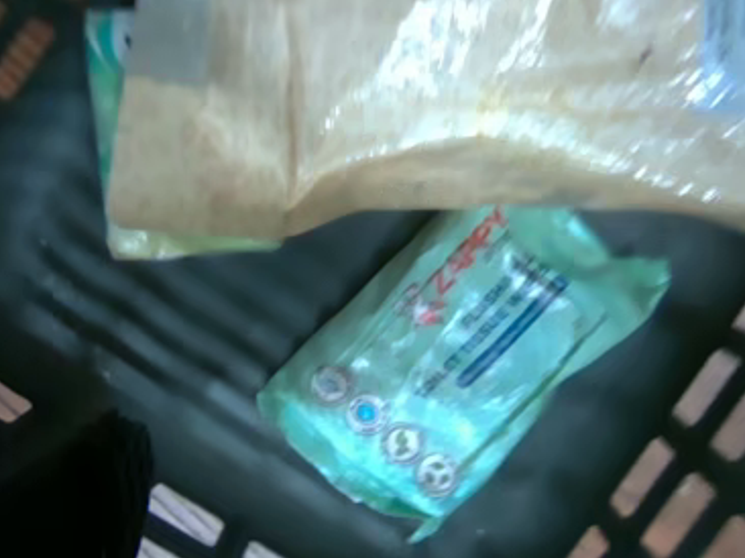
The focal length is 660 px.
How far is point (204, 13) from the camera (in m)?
0.186
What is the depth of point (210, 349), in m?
0.224
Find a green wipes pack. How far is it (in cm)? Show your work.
Position in the image: (406, 402)
Endpoints: (329, 479), (584, 224)
Apparent size = √((584 − 329)² + (479 − 224)²) = 361 px
True size ≈ 11.8 cm
Depth = focal length × true size ÷ apparent size = 660 × 11.8 ÷ 361 = 21.6 cm
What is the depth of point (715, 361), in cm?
21.9
